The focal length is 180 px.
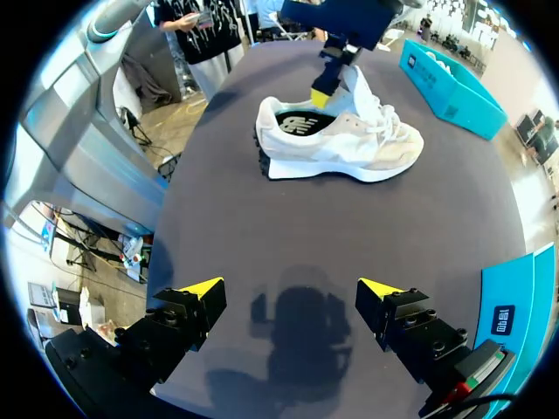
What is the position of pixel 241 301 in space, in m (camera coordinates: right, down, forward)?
(-0.072, 0.124, 0.234)

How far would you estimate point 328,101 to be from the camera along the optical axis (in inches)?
9.16

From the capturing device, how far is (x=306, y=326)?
0.216 meters

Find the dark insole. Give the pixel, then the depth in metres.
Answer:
(297, 121), 0.254 metres

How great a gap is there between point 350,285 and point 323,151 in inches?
7.41

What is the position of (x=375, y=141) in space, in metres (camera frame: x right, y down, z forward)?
(0.119, -0.104, 0.228)

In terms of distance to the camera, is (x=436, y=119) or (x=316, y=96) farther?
(x=436, y=119)

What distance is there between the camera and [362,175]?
27.3 centimetres

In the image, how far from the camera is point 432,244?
235mm

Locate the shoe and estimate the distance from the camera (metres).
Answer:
(349, 139), 0.227 metres

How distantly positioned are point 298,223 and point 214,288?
7.23 inches

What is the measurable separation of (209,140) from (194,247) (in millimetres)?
232

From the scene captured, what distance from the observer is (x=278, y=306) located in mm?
229

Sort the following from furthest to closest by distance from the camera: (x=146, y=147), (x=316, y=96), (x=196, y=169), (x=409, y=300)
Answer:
1. (x=146, y=147)
2. (x=196, y=169)
3. (x=316, y=96)
4. (x=409, y=300)

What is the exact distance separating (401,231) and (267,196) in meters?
0.219

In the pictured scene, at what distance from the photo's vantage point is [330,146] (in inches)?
9.12

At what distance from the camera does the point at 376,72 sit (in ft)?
1.392

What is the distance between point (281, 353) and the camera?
0.666 feet

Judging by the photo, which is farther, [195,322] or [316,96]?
[316,96]
